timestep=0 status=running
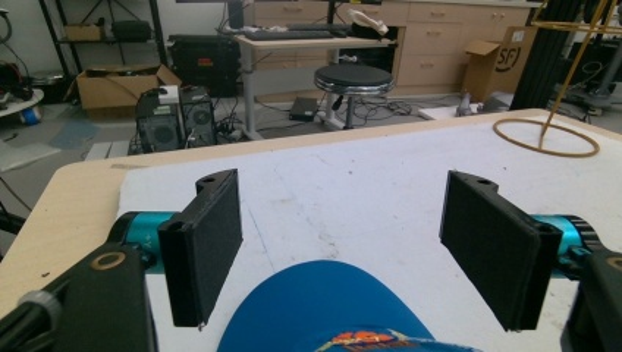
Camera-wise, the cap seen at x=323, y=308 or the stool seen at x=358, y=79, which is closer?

Of the cap seen at x=323, y=308 and the stool seen at x=358, y=79, the one in front from the camera's view is the cap.

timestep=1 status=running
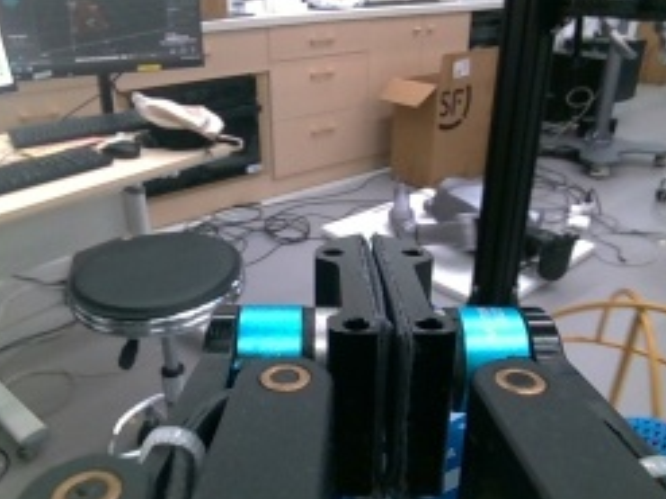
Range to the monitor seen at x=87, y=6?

Relative to the camera, the monitor seen at x=87, y=6 sits at a depth of 149 centimetres.

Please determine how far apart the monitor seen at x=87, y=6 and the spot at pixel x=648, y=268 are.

The spot at pixel x=648, y=268 lies at a distance from the monitor seen at x=87, y=6 of about 208 centimetres.

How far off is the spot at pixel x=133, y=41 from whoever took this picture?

The spot at pixel x=133, y=41 has a depth from the camera of 158 centimetres.

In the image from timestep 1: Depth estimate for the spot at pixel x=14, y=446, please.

The distance between the lens and the spot at pixel x=14, y=446 is 140 centimetres.

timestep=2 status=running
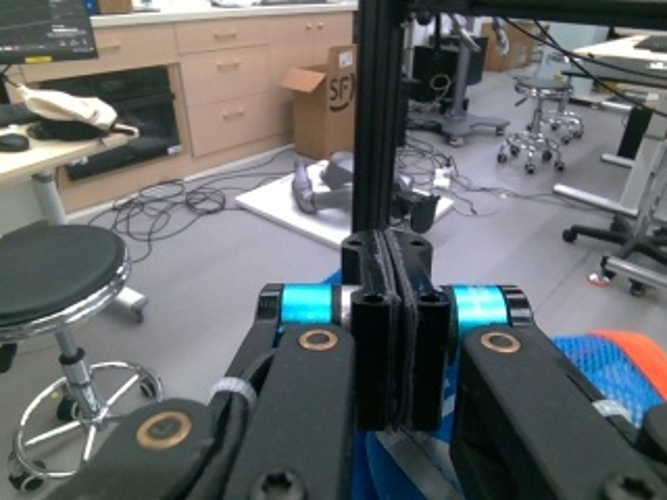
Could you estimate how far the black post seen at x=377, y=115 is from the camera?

Relative to the camera, the black post seen at x=377, y=115 sits at a depth of 104 centimetres.

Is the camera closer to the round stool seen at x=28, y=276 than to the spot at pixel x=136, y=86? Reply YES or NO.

YES

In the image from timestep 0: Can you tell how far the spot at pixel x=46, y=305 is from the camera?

Measured from the camera, the spot at pixel x=46, y=305 is 5 centimetres away.

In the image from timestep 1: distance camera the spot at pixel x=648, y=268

The spot at pixel x=648, y=268 appears at a camera distance of 223 centimetres.

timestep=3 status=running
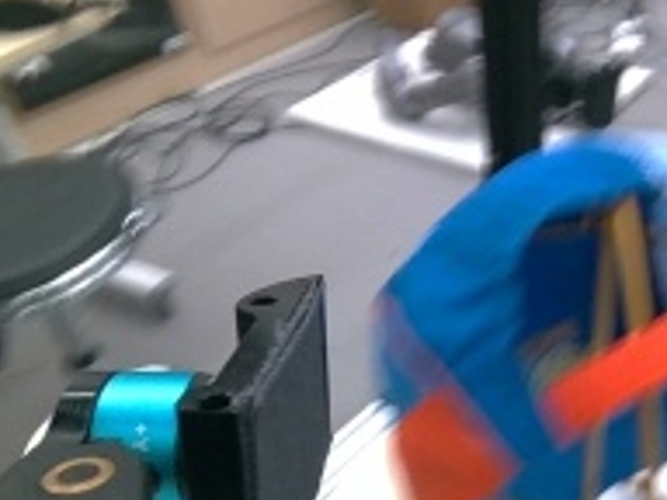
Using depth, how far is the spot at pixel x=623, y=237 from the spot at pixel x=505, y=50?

Straight-line distance, the spot at pixel x=623, y=237 to the spot at pixel x=505, y=50: 98 centimetres.

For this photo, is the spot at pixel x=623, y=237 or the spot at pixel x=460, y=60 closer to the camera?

Depth-wise, of the spot at pixel x=623, y=237 and the spot at pixel x=460, y=60, the nearer is the spot at pixel x=623, y=237.

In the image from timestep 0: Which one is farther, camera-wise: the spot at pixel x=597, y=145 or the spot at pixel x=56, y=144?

As for the spot at pixel x=597, y=145 and the spot at pixel x=56, y=144, the farther away is the spot at pixel x=56, y=144.

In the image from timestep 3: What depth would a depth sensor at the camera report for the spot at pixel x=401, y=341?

Judging by eye, the spot at pixel x=401, y=341 is 22 centimetres from the camera.

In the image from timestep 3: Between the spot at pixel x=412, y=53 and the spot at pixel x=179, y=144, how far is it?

A string stretched from the spot at pixel x=179, y=144 to the spot at pixel x=412, y=53 would measure 76 centimetres.

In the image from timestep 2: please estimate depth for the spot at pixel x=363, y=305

The camera sees the spot at pixel x=363, y=305 at a depth of 8 centimetres.

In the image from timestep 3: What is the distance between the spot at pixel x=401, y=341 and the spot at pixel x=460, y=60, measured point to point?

The real-world distance between the spot at pixel x=401, y=341 and the spot at pixel x=460, y=60 is approximately 197 centimetres.

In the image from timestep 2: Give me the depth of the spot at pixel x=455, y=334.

The distance between the lens and the spot at pixel x=455, y=334 is 9 centimetres.

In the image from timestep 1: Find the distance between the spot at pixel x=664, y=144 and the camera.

The spot at pixel x=664, y=144 has a depth from the camera of 338 centimetres.

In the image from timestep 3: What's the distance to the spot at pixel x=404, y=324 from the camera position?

Seen from the camera, the spot at pixel x=404, y=324 lies at a depth of 22 centimetres.

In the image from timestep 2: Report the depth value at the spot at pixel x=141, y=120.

From the lens, the spot at pixel x=141, y=120 is about 228 centimetres away.

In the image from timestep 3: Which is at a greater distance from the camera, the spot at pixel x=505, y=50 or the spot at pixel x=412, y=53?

Of the two, the spot at pixel x=505, y=50 and the spot at pixel x=412, y=53, the farther is the spot at pixel x=412, y=53.

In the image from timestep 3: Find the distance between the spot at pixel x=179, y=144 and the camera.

The camera sees the spot at pixel x=179, y=144 at a depth of 237 centimetres.

